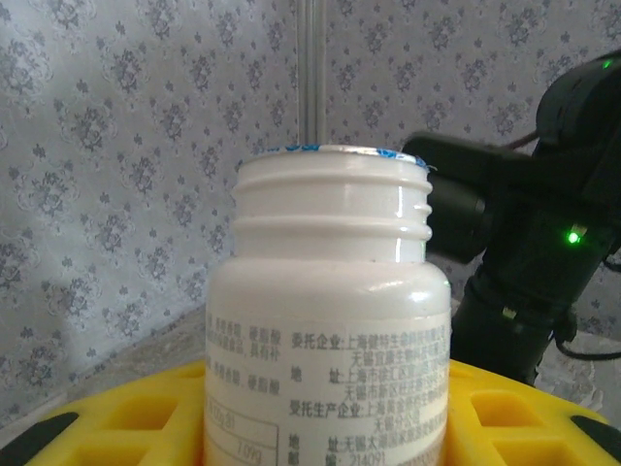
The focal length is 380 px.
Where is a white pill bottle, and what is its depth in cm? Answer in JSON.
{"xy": [328, 306], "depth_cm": 5.0}
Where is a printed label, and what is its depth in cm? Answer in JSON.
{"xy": [331, 393], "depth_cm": 4.9}
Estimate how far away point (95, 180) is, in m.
0.460
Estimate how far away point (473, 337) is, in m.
0.237
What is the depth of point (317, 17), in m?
0.704
